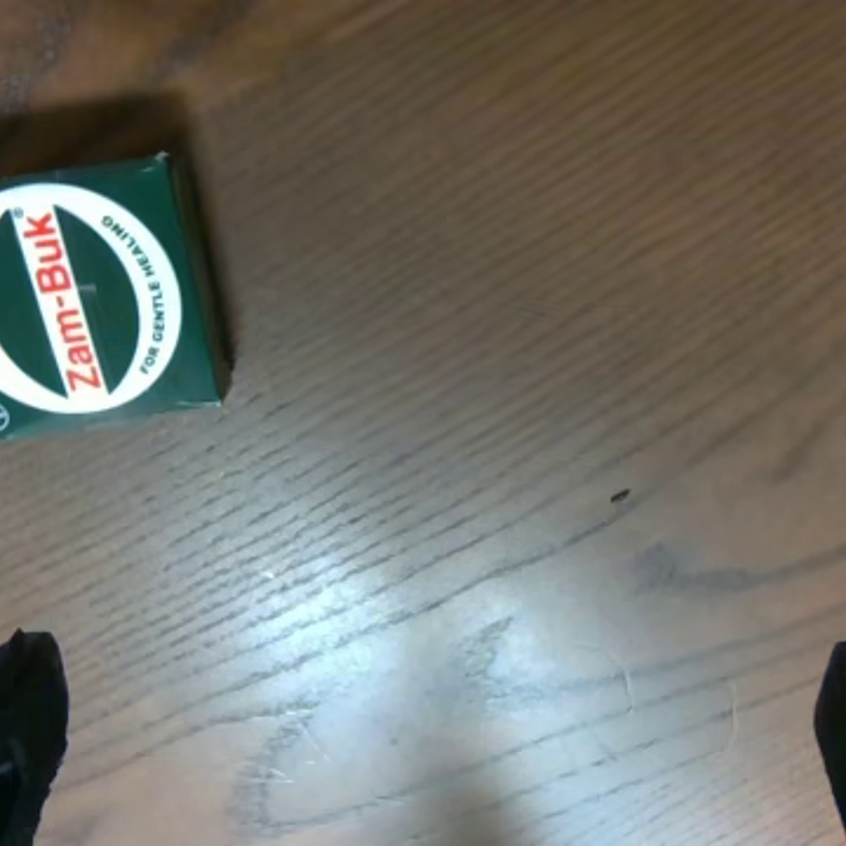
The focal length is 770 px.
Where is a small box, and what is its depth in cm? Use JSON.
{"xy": [74, 309], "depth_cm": 18.2}
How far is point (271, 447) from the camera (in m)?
0.23
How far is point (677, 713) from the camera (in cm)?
28.4
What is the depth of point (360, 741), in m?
0.27
